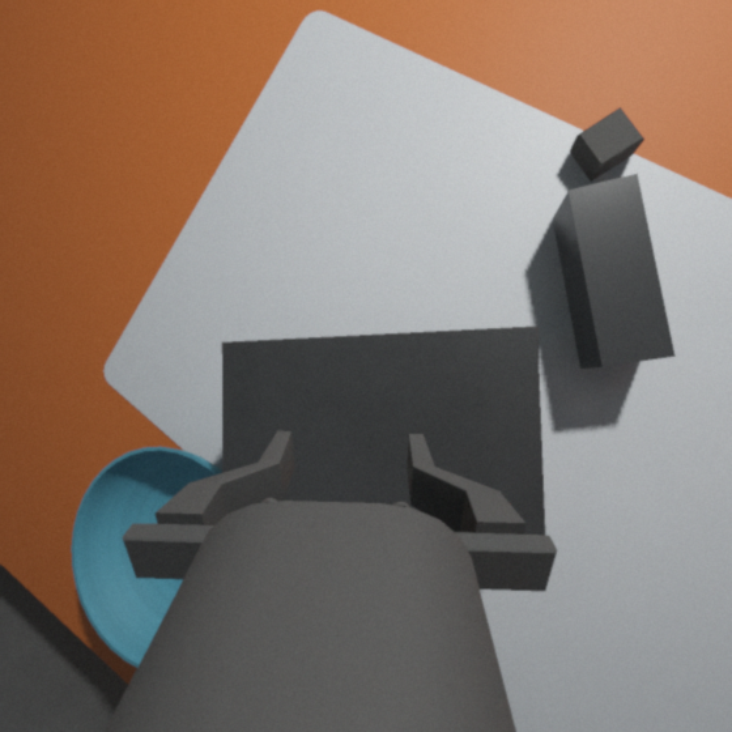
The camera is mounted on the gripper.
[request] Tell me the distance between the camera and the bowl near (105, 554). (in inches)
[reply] The bowl near (105, 554) has a depth from the camera of 13.3 inches.
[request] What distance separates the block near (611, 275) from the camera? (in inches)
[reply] The distance from the camera to the block near (611, 275) comes out to 9.1 inches.
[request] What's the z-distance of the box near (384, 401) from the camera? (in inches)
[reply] The box near (384, 401) has a depth from the camera of 8.2 inches.
